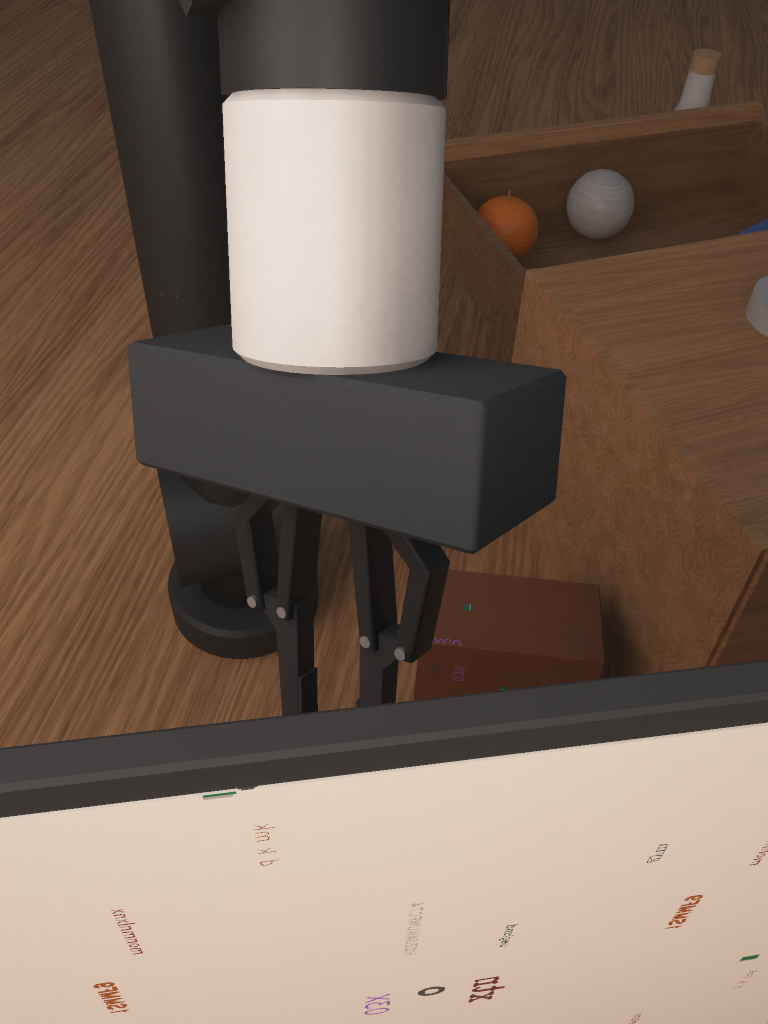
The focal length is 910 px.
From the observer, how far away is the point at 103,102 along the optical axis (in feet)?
4.639

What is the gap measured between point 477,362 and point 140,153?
0.295 metres

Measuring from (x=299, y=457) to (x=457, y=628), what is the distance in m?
0.367

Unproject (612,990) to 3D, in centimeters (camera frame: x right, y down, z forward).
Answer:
(6.9, 14.4, 27.4)

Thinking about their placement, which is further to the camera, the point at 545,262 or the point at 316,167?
the point at 545,262

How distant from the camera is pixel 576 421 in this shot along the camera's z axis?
2.242 feet

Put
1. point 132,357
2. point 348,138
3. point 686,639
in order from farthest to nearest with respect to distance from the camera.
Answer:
point 686,639, point 132,357, point 348,138

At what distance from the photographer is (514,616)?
0.646 metres

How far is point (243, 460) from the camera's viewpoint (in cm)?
30.7

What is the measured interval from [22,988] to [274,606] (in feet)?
0.561

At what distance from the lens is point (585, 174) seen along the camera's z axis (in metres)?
0.911

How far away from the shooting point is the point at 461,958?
23.2 cm

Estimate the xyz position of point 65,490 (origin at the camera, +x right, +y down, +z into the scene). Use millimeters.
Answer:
(-288, -19, 827)

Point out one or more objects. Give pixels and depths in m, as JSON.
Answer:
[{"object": "box", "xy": [511, 635], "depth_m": 0.634}]

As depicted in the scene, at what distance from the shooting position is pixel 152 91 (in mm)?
477

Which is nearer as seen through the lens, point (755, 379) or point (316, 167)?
point (316, 167)

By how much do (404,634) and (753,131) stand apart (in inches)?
35.12

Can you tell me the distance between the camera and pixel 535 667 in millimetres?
635
